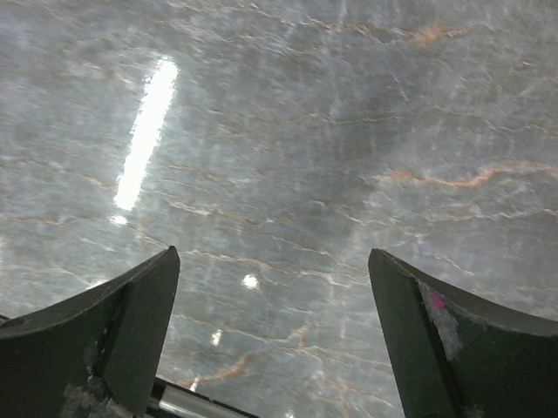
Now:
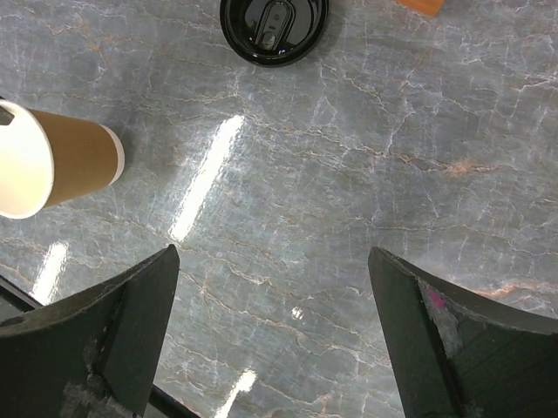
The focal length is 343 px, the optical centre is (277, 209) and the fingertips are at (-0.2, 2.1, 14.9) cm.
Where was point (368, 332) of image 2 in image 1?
[339, 249]
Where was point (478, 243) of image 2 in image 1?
[453, 126]
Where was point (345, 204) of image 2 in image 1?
[297, 98]
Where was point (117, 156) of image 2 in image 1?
out of view
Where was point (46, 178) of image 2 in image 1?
out of view
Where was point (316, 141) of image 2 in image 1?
[251, 19]
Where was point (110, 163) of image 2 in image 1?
out of view
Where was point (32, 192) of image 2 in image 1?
out of view
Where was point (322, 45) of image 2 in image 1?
out of view
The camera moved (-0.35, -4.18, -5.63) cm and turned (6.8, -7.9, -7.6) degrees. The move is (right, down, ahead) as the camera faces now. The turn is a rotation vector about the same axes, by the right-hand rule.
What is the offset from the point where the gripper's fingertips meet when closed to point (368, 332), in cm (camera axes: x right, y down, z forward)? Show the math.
Same point in image 1: (339, 249)
Lens distortion: small
Without the rotation = (339, 249) rotated by (-6.8, 7.9, 7.6) degrees = (382, 305)
Parallax in y = 305 - 332 = -27 px
Pixels from centre = 305 - 209 = 96 px
Depth = (focal length × move down - pixels from centre × move ahead) / parallax = (343 × (-4.18) - 96 × (-5.63)) / (-27) = (-1433.74 - (-540.48)) / (-27) = -893.26 / (-27) = 33.1 cm
Right of the camera = (x - centre x) × depth / focal length = (368 - 277) × 33.1 / 343 = 8.8 cm
Down from the camera = (y - centre y) × depth / focal length = (332 - 209) × 33.1 / 343 = 11.9 cm
Offset = (right, down, depth) - fingertips = (8.8, 11.9, 33.1) - (-0.2, 2.1, 14.9) = (9.0, 9.8, 18.2) cm
Would closing now pinch that exact spot? no
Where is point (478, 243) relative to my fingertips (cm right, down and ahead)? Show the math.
Same point in image 1: (453, 126)
Lens distortion: small
Without the rotation = (453, 126) rotated by (-6.8, 7.9, 7.6) degrees = (521, 191)
Parallax in y = 191 - 243 = -52 px
Pixels from centre = 191 - 209 = -18 px
Depth = (focal length × move down - pixels from centre × move ahead) / parallax = (343 × (-4.18) - (-18) × (-5.63)) / (-52) = (-1433.74 - 101.34) / (-52) = -1535.08 / (-52) = 29.5 cm
Right of the camera ≈ 17.5 cm
Down from the camera ≈ 2.9 cm
Offset = (right, down, depth) - fingertips = (17.5, 2.9, 29.5) - (-0.2, 2.1, 14.9) = (17.7, 0.8, 14.6) cm
Would closing now pinch that exact spot? no
